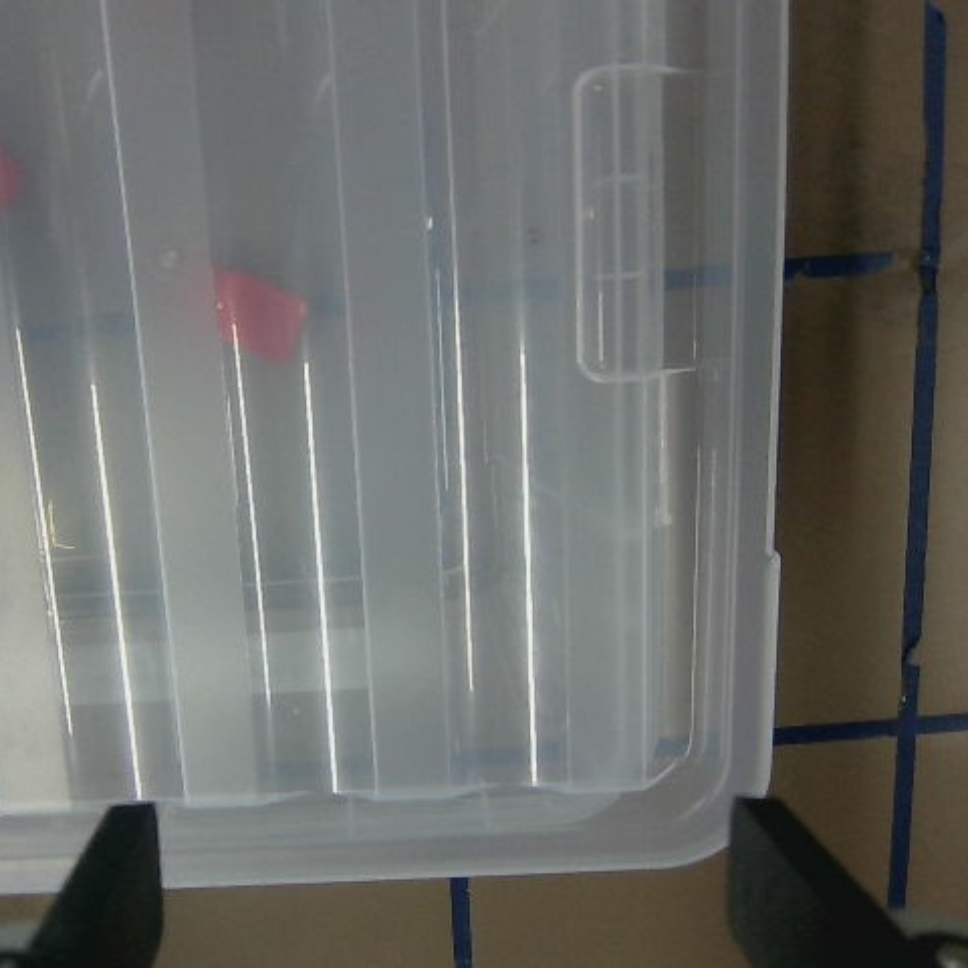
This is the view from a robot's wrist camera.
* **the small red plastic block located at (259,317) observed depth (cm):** 36
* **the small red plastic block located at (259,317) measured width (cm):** 4
